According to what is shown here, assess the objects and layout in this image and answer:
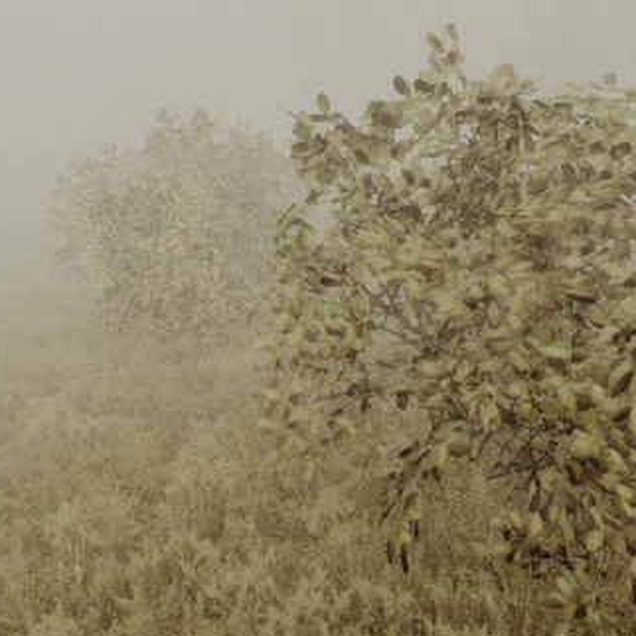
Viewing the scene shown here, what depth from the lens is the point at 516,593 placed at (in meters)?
4.70

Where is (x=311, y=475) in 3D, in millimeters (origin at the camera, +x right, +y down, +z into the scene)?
(-100, 1301, 5649)

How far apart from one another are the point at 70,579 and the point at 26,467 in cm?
191

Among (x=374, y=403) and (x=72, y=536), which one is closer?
(x=72, y=536)

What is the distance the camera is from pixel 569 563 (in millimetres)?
4457

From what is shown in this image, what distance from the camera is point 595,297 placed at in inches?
159

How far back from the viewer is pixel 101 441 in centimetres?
739

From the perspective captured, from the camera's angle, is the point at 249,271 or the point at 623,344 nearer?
the point at 623,344

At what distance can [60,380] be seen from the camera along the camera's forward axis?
859cm

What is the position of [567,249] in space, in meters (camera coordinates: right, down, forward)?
(1.51, -0.45, 4.14)

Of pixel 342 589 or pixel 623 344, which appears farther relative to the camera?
pixel 342 589

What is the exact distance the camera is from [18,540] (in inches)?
234

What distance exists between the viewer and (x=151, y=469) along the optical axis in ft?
19.8

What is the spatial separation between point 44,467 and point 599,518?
4.77 meters

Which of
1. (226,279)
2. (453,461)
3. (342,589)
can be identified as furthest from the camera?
(226,279)

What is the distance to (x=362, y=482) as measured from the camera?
6107 mm

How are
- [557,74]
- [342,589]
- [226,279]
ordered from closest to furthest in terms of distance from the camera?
[342,589] → [226,279] → [557,74]

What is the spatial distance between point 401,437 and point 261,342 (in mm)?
2203

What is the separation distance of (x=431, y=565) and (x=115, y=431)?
12.2 feet

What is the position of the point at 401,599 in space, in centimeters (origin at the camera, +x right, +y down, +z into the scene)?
(52, 185, 465)

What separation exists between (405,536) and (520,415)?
40.3 inches

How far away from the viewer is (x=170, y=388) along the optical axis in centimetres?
825
